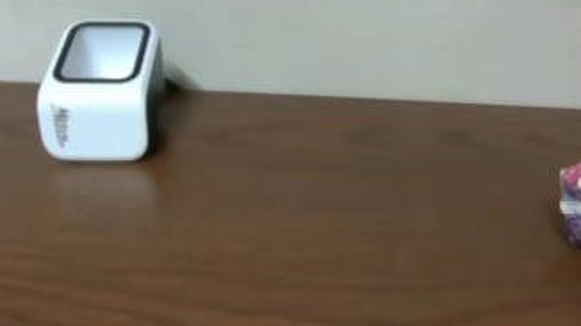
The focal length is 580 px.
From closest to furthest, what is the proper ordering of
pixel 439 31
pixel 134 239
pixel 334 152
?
pixel 134 239, pixel 334 152, pixel 439 31

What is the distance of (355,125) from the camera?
21.35 inches

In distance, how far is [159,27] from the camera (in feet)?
1.883

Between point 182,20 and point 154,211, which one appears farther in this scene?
point 182,20

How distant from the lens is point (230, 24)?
0.563 meters

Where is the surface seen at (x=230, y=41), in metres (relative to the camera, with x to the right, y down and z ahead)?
(-0.057, -0.117, 0.571)

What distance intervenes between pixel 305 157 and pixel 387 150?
2.84 inches

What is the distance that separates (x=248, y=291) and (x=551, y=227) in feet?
0.735

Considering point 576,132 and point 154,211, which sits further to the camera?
point 576,132

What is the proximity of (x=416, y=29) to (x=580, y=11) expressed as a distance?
0.145 meters

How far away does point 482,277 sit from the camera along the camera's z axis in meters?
0.363

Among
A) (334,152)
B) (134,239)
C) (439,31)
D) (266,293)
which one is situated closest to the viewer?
(266,293)

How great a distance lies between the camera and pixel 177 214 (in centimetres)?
42.0

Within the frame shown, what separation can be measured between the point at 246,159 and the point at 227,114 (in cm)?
8.7

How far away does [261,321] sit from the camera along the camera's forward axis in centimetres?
33.0

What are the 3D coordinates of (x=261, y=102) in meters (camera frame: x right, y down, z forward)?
(-0.029, -0.060, 0.586)

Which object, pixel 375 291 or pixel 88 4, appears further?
pixel 88 4

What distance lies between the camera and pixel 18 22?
1.942 feet

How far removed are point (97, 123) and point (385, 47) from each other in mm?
271

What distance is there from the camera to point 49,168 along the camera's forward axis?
0.475 m

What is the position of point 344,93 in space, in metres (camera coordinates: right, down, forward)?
(0.055, -0.069, 0.582)

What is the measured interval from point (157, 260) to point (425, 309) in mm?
172

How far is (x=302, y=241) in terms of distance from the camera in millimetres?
394
